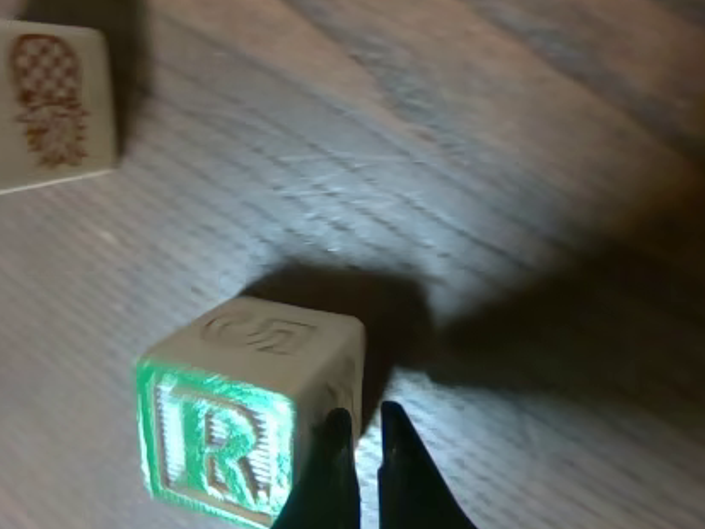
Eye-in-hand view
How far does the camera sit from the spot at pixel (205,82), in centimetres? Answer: 10.5 cm
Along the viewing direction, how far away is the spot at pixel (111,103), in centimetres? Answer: 11.5 cm
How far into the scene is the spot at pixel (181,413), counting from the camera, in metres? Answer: 0.095 m
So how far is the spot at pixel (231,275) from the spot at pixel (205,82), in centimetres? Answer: 3.9 cm
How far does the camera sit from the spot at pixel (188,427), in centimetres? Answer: 9.6 cm
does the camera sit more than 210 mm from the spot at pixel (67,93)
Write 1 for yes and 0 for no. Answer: 0
